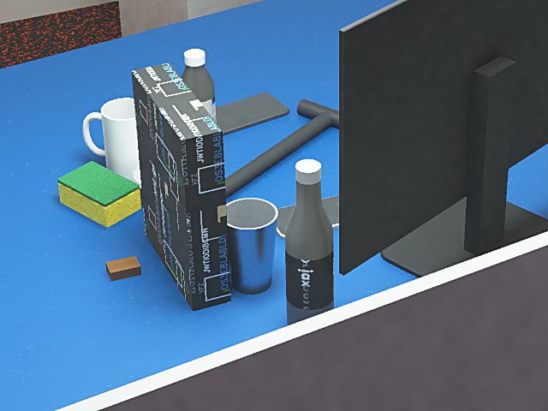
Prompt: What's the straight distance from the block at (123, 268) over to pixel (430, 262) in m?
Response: 0.4 metres

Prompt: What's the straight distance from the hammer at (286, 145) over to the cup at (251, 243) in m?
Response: 0.4 metres

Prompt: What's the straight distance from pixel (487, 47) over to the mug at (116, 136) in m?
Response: 0.6 metres

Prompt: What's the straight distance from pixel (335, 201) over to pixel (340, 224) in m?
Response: 0.3 metres

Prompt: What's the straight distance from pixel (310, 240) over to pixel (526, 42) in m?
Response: 0.4 metres

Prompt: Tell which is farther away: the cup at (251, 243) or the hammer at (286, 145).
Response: the hammer

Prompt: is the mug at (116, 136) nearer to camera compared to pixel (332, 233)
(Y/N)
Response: N

